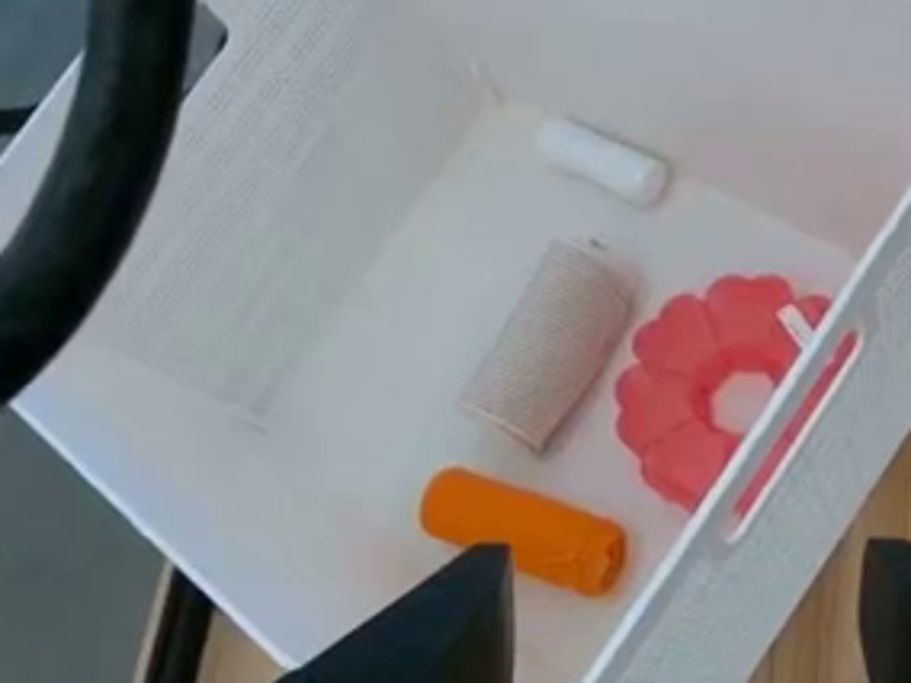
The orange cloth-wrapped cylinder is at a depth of 19.8 in.
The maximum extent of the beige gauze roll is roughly 4.1 in.
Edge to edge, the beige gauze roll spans 2.1 in.
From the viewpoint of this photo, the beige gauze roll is 21.1 in away.
